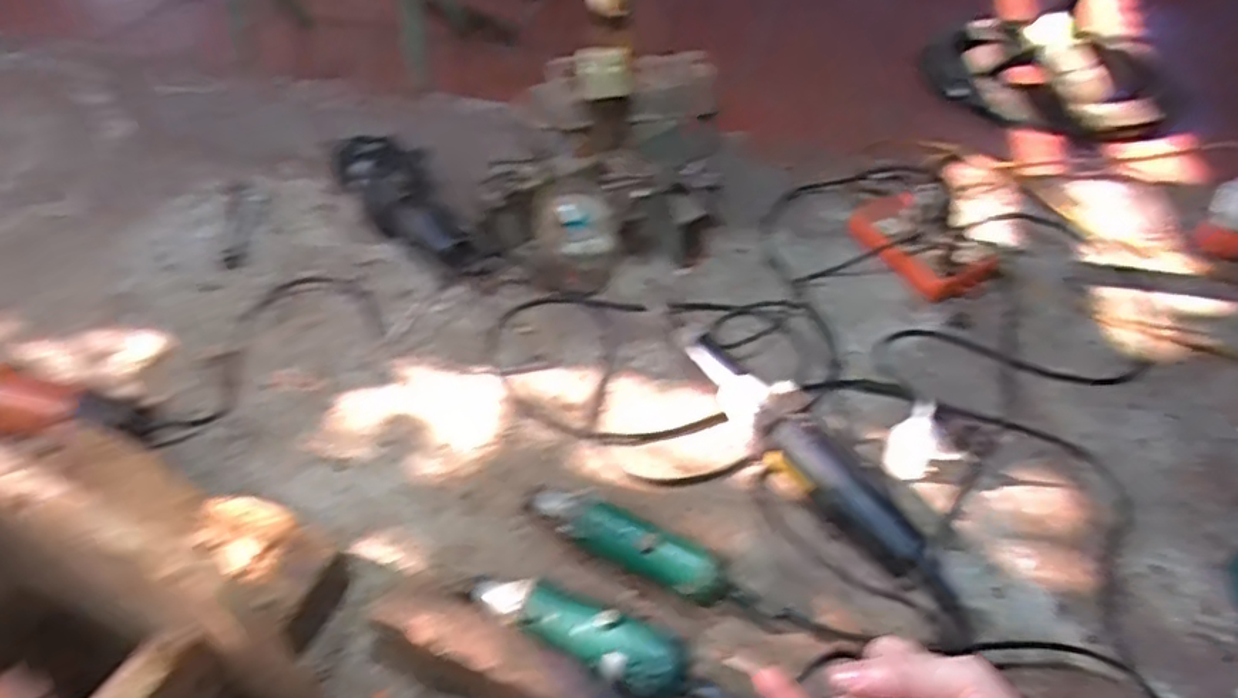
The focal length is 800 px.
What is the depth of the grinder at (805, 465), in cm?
80.8
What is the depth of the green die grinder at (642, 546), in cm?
72.3
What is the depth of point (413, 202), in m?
1.036
